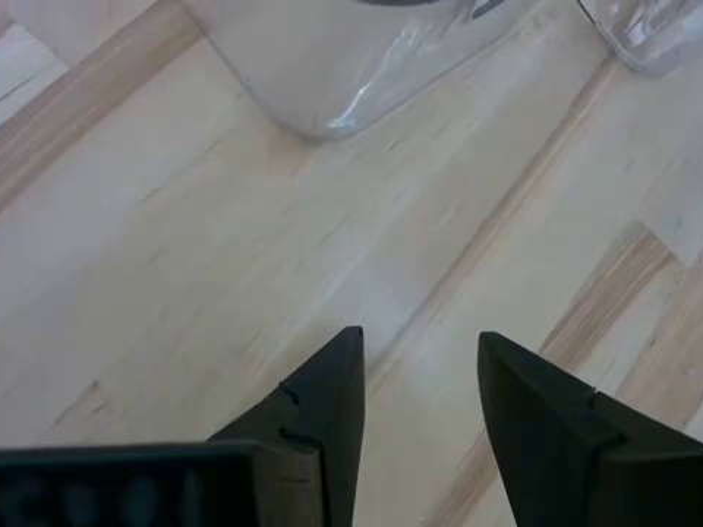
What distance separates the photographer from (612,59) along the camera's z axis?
0.236 m

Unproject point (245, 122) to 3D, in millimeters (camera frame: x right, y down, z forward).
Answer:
(-43, -57, 197)

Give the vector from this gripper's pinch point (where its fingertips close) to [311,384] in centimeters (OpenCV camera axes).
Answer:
(-2.4, -0.1, -3.2)

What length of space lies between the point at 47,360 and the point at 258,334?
7.3 cm

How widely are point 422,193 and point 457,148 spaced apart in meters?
0.028

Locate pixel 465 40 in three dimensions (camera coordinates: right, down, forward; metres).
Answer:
(0.054, -0.105, 0.221)

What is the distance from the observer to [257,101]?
7.82 inches

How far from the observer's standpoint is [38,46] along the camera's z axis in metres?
0.186

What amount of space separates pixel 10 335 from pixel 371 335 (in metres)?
0.129

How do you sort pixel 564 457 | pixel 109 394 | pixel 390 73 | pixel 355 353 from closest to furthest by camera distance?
pixel 564 457
pixel 355 353
pixel 109 394
pixel 390 73

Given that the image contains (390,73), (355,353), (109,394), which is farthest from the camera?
(390,73)

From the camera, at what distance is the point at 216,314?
18.5cm

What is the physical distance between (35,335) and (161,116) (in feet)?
0.304

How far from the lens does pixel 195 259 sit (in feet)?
0.611

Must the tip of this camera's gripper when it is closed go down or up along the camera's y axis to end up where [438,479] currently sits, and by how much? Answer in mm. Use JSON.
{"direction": "down", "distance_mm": 69}

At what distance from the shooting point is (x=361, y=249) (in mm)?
199

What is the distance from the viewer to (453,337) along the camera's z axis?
0.660 ft

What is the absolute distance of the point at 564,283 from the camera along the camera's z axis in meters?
0.214

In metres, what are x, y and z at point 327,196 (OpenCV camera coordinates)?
(-0.010, -0.028, 0.199)

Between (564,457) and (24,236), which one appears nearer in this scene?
(564,457)

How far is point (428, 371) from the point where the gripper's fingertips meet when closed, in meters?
0.094

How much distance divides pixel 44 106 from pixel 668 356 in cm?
29.1

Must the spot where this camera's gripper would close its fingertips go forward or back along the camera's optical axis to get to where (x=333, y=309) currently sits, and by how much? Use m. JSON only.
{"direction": "forward", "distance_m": 0.085}

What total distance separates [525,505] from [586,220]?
174mm

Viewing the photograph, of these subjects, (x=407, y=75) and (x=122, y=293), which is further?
(x=407, y=75)

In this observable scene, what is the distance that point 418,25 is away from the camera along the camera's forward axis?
0.217m

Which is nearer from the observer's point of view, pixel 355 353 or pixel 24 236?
pixel 355 353
